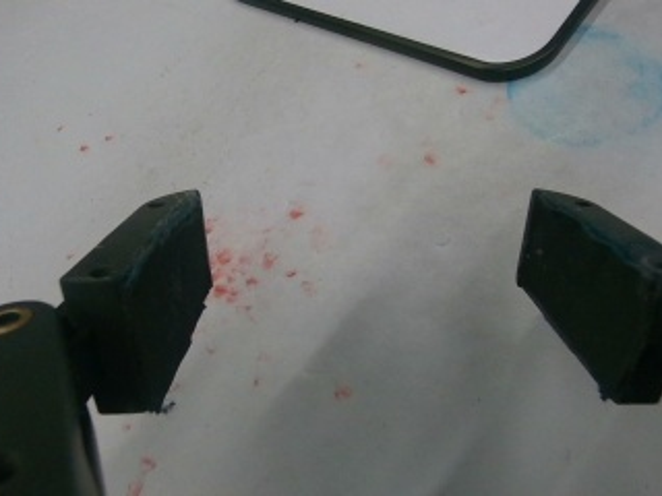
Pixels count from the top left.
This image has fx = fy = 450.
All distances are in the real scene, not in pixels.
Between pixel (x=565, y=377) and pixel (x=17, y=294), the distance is 7 inches.
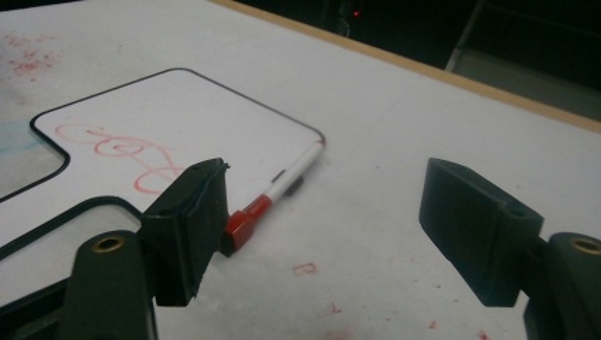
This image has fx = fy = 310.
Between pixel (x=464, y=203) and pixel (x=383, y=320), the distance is 4 inches.
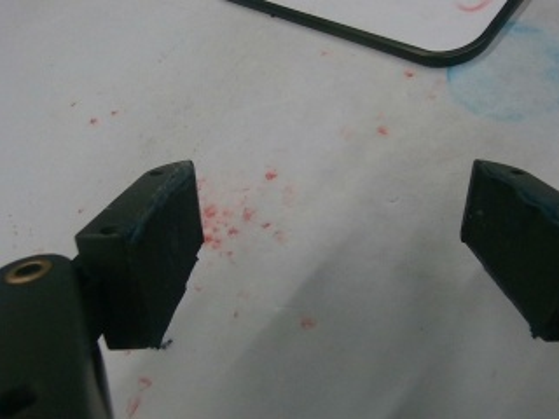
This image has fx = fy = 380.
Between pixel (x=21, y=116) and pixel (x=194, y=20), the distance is 4 inches.
